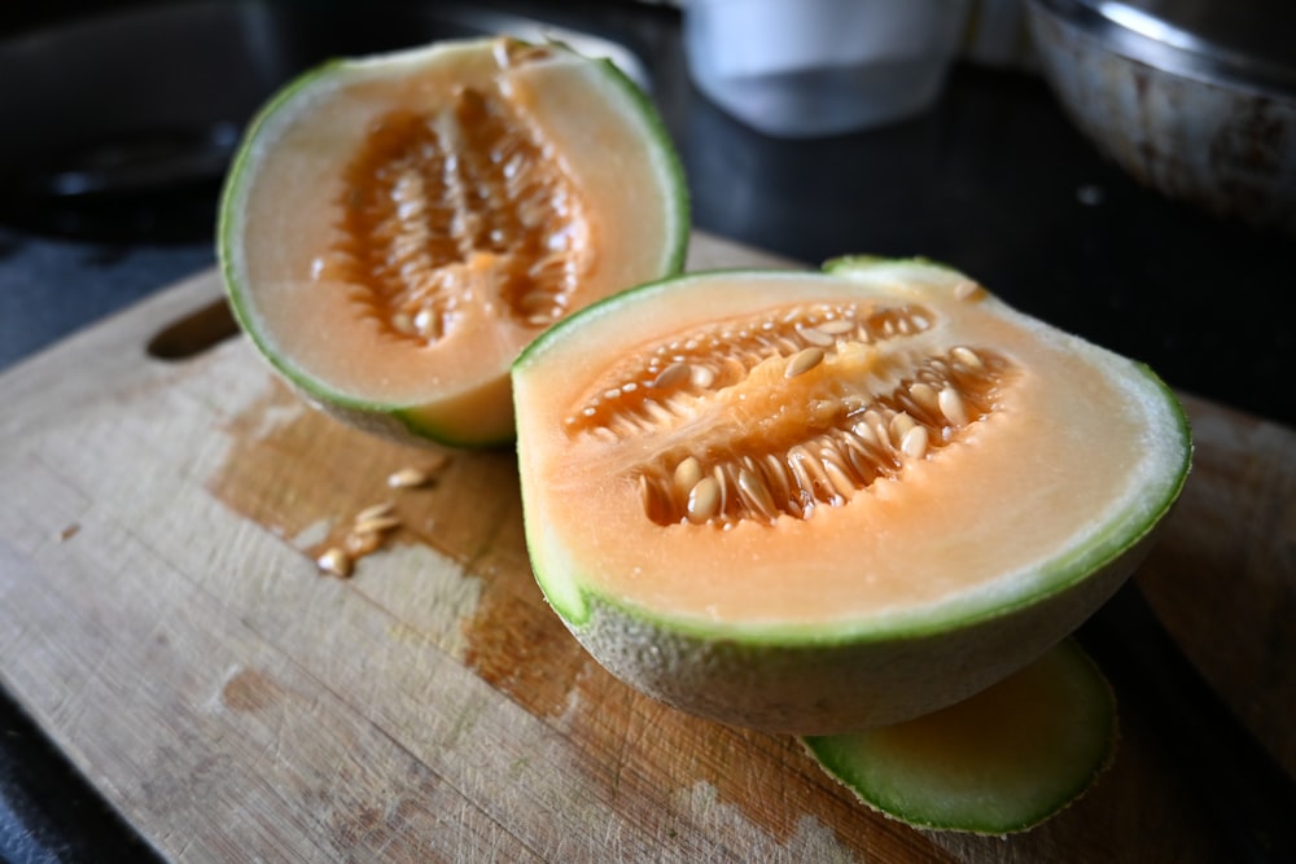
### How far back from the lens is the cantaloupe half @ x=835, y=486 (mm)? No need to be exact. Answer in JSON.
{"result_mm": 299}

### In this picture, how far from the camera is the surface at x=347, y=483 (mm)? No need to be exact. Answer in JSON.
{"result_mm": 403}

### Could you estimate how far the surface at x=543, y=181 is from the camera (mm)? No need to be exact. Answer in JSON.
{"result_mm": 405}

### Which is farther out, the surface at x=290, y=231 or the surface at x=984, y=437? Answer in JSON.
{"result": "surface at x=290, y=231"}

